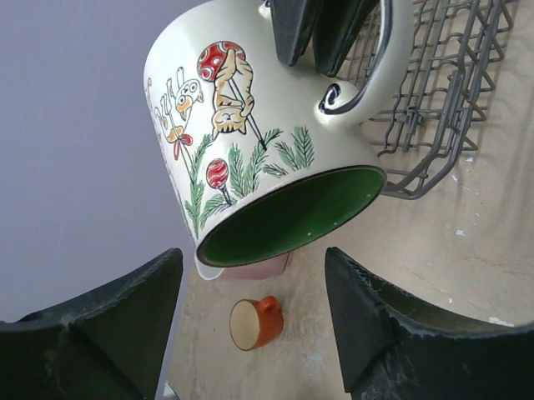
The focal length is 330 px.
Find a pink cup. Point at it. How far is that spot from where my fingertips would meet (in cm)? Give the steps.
Where the fingertips would meet: pixel (253, 257), depth: about 14.8 cm
Pink cup: pixel (268, 268), depth: about 43.3 cm
Forward = object depth - fingertip depth = 43.3 - 14.8 = 28.5 cm
Right of the fingertips: about 0.4 cm
Down from the fingertips: about 6.3 cm
Distance = sqrt(forward^2 + right^2 + down^2) = sqrt(28.5^2 + 0.4^2 + 6.3^2) = 29.2 cm
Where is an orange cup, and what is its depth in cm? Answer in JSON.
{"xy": [256, 321], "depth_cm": 40.9}
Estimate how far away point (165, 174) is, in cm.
60.9
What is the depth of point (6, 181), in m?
0.463
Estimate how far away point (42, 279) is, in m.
0.508
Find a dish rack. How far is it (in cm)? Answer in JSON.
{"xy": [429, 124], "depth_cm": 34.2}
